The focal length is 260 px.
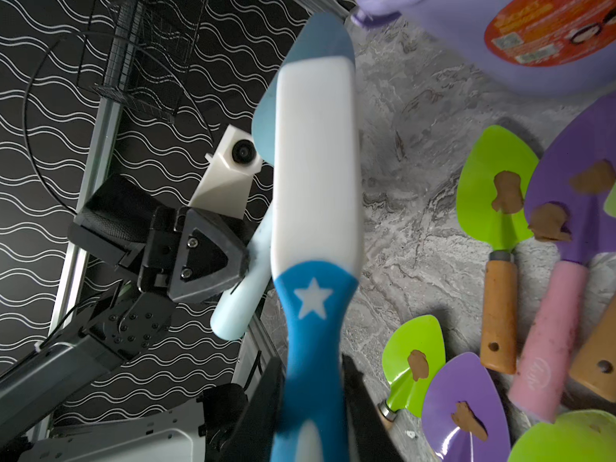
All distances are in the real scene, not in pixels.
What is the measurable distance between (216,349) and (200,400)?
0.296m

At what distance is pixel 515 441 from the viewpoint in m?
0.199

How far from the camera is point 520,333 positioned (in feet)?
0.683

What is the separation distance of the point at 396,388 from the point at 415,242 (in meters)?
0.156

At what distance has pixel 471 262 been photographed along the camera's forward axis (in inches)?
9.92

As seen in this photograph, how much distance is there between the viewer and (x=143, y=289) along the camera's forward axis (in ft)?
0.642

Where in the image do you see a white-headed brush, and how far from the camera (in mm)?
(313, 181), 93 mm

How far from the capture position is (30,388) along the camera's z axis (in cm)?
24.3

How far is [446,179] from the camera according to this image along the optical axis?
291 mm

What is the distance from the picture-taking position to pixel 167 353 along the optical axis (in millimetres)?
629

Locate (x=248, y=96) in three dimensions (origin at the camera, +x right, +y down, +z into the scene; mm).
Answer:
(-137, -287, 589)

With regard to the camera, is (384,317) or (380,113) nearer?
(384,317)

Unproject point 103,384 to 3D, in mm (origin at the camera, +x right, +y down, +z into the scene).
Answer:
(-448, 314, 578)

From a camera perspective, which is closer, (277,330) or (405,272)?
(405,272)

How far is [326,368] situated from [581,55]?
0.782 ft

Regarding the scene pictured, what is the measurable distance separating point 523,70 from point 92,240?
0.367 meters

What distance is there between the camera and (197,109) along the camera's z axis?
0.548 metres

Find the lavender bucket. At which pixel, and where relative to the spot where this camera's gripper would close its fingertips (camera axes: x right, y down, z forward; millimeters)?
(553, 41), offset (144, -157, 58)

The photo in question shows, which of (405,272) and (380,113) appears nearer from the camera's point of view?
(405,272)
